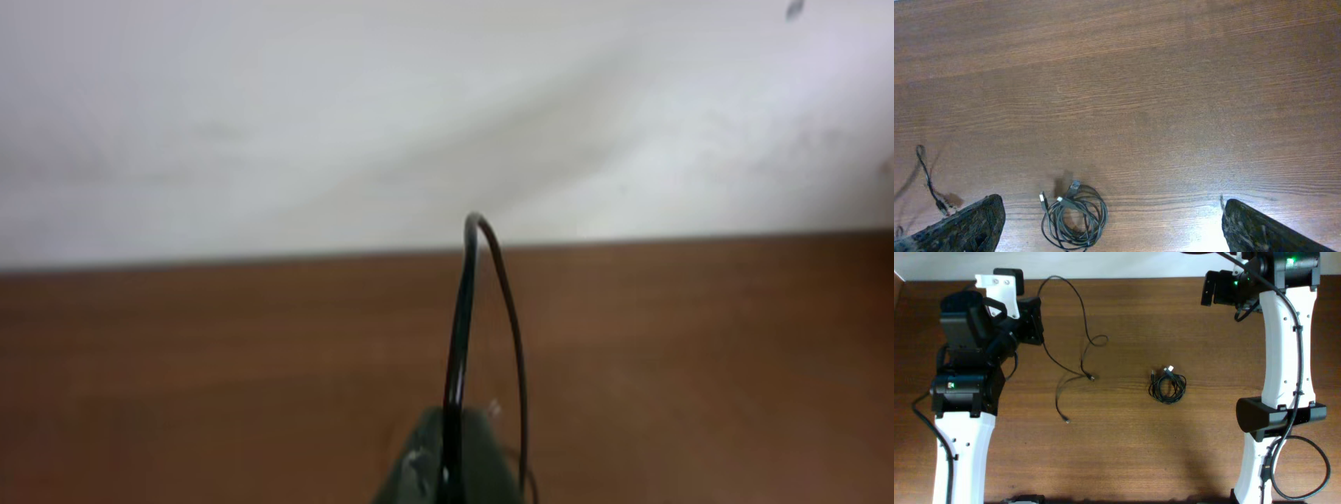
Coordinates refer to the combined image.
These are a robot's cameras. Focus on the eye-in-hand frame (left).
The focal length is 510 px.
* **depth to the pale wall seen at (x=430, y=99):** 47.4 cm
* **the spot at (x=195, y=472) depth from viewpoint:** 42.6 cm
* **the spot at (x=50, y=421) camera range:** 43.3 cm
* **farther from lens, the spot at (x=692, y=449) or the spot at (x=339, y=80):** the spot at (x=692, y=449)
